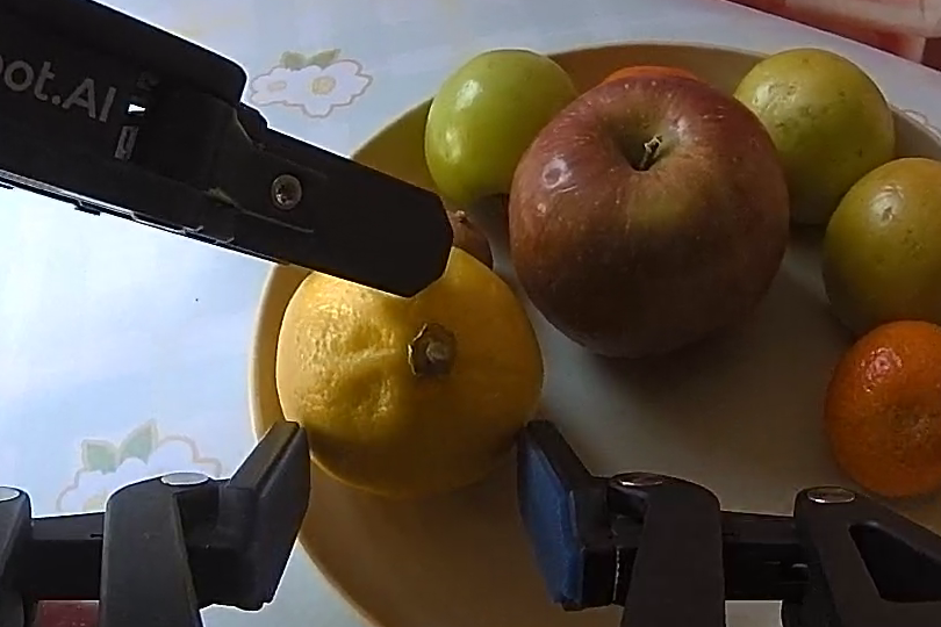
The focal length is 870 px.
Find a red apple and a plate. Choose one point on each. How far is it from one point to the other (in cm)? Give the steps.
Red apple: pixel (649, 197), depth ≈ 17.1 cm
Plate: pixel (443, 575), depth ≈ 17.3 cm
Gap across the image ≈ 8.9 cm
Depth gap = 17.3 - 17.1 = 0.2 cm
Straight-line distance = √(gap across the image² + depth gap²) = √(8.9² + 0.2²) = 8.9 cm
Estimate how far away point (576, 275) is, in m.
0.178
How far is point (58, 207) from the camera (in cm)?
29.2
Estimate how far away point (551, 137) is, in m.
0.190
